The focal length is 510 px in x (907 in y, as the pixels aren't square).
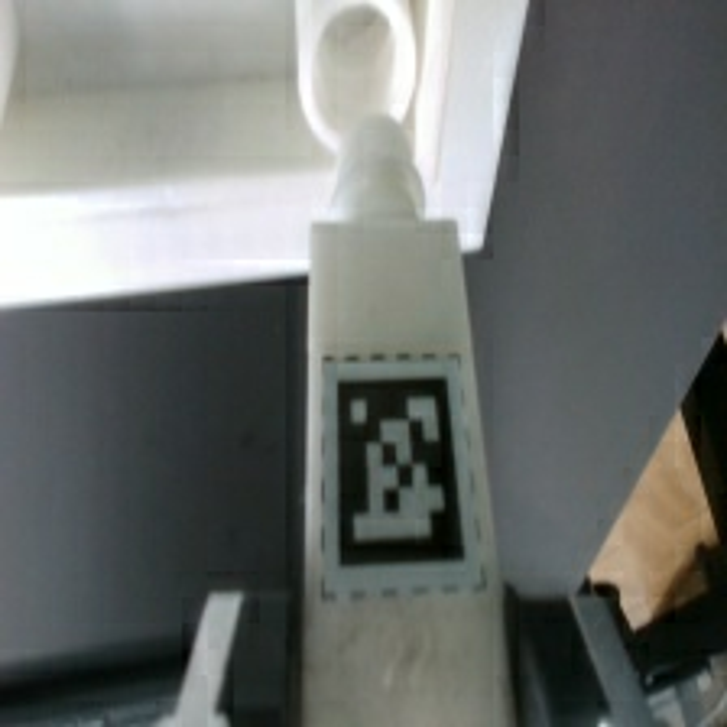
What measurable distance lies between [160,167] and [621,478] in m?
0.323

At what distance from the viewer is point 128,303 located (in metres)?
0.219

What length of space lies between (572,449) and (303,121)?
235 mm

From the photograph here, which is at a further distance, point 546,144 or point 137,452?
point 137,452

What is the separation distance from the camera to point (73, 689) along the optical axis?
16.80 inches

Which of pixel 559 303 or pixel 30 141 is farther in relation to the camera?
pixel 559 303

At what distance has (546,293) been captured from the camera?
24.9 cm

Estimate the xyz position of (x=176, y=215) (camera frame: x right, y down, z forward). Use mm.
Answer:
(-61, -25, 162)

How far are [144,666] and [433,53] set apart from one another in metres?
0.395

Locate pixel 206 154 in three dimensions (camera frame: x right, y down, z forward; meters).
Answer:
(-0.052, -0.037, 0.164)

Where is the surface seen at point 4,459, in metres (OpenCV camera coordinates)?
(-0.186, 0.029, 0.262)

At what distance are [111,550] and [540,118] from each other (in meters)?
0.284

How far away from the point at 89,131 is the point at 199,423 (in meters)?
0.119

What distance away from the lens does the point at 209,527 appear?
32.2 centimetres

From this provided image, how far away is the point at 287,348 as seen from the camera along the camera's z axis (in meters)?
0.246

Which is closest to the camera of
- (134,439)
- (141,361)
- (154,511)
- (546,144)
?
(546,144)

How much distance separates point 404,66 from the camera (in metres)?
0.150

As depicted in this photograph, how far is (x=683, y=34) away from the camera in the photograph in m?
0.187

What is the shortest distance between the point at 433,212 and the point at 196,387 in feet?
0.451

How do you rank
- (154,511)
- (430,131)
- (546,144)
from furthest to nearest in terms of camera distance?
(154,511) > (546,144) > (430,131)

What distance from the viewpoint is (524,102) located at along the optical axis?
19.3 cm

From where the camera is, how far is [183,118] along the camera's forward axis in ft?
0.552

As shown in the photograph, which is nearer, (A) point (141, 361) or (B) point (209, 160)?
(B) point (209, 160)
